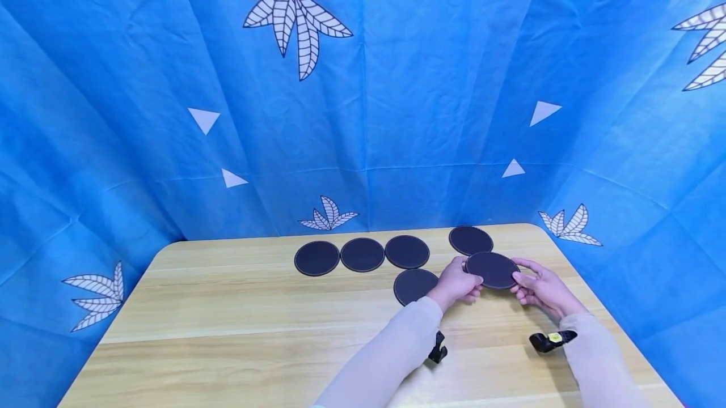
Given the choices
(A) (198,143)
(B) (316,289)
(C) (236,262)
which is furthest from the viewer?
(C) (236,262)

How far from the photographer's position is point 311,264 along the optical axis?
0.649m

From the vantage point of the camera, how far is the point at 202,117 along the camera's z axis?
0.477 meters

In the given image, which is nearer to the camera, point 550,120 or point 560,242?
point 550,120

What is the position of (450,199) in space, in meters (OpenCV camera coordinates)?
(0.207, -0.014, 0.669)

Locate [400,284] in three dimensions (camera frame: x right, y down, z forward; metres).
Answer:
(0.074, 0.201, 0.600)

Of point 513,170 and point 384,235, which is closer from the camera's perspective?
point 513,170

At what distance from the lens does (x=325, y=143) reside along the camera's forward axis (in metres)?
0.534

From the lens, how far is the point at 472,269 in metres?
0.592

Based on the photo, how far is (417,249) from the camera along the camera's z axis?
0.675m

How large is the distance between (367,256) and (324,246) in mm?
116

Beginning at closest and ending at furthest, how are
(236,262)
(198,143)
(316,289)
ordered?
(198,143) → (316,289) → (236,262)

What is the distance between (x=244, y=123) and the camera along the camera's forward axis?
488mm

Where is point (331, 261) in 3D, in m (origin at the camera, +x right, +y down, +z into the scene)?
(-0.088, 0.156, 0.653)

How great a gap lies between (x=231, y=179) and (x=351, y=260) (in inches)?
13.42

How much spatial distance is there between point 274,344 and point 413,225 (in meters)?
0.436

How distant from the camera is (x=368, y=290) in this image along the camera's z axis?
0.594 m

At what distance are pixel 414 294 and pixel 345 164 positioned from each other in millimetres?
348

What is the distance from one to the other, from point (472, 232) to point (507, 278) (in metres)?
0.189

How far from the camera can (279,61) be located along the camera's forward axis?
0.422 meters

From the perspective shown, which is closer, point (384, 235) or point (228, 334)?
point (228, 334)

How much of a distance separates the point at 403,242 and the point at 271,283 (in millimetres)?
337

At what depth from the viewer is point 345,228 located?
2.341ft
